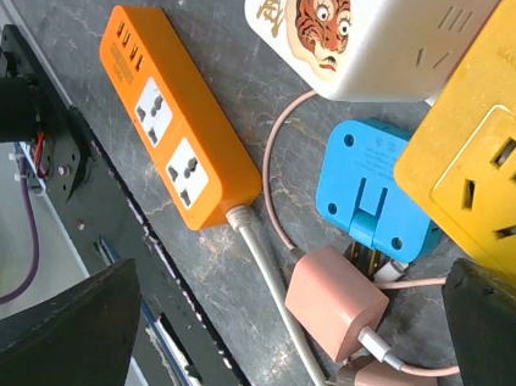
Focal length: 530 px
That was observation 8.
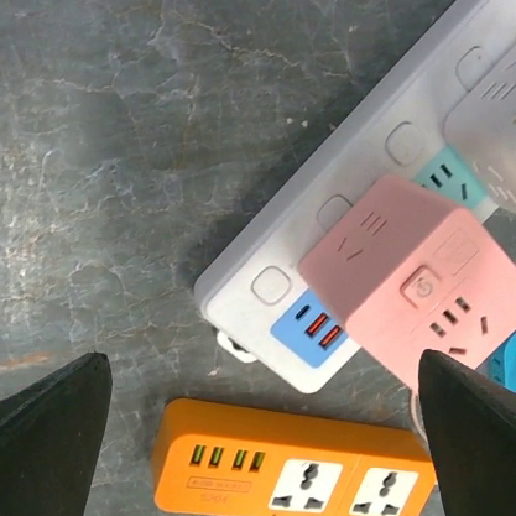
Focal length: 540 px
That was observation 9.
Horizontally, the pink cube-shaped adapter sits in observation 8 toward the right.
